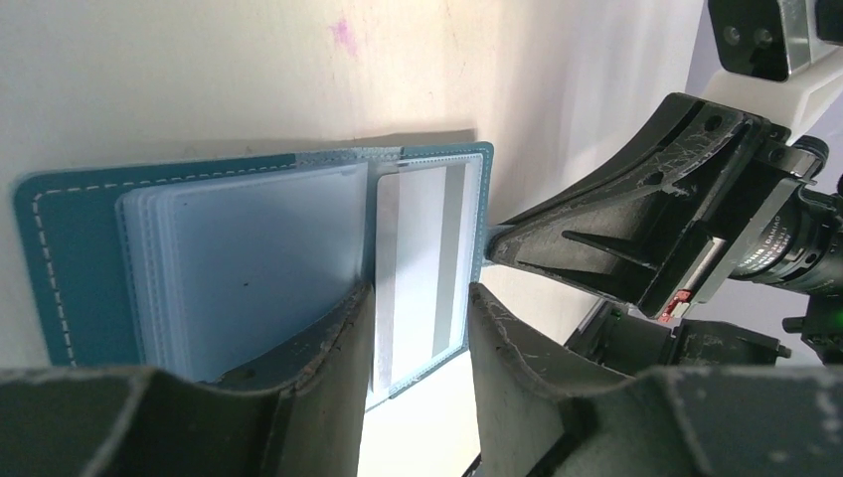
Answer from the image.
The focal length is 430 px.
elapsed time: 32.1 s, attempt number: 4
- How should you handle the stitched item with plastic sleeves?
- Gently, gripping it by its edge.
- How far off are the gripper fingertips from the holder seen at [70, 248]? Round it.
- 10 cm.
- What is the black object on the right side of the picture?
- It is a robot gripper, part of another robot arm.
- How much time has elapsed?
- 32.1 s
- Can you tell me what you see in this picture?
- A black robot gripper pinches the edge of an open teal holder with stitched edges and clear plastic sleeves on a pale surface, while two dark gripper fingers show at the bottom of the view.
